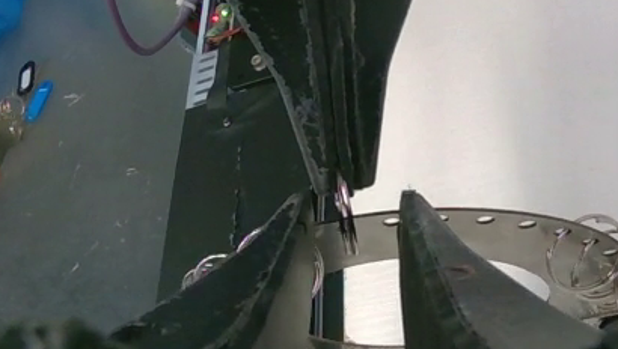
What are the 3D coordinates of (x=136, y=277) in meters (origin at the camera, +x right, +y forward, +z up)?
(-0.132, 0.520, -0.079)

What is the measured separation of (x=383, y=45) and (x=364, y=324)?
308mm

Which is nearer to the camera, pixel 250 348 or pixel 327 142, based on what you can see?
pixel 250 348

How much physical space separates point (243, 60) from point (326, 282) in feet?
0.709

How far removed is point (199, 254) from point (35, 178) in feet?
0.787

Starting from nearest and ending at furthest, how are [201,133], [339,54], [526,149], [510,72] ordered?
[339,54] < [526,149] < [510,72] < [201,133]

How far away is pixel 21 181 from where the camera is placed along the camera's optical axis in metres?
0.651

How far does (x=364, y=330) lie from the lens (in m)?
0.403

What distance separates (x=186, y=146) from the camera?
55.1cm

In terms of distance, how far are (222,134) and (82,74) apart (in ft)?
0.737

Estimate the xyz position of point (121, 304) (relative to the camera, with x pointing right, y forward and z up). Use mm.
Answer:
(-142, 518, -99)

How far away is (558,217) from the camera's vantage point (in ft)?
1.211

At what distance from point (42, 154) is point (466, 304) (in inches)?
24.88

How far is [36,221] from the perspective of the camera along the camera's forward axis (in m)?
0.614

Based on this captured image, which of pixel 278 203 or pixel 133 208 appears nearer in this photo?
pixel 278 203

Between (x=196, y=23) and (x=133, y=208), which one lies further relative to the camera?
(x=196, y=23)

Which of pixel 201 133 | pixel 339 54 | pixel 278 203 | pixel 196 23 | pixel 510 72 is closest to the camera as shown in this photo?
pixel 339 54

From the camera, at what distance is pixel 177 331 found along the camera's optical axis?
0.077 meters

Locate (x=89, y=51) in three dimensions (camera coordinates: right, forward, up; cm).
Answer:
(-22.6, 68.6, 12.8)

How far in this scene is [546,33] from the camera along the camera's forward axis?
16.45 inches

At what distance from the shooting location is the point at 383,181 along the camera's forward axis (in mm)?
438

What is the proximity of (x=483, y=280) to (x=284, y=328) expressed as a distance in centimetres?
3.0

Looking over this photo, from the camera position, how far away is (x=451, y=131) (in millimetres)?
425
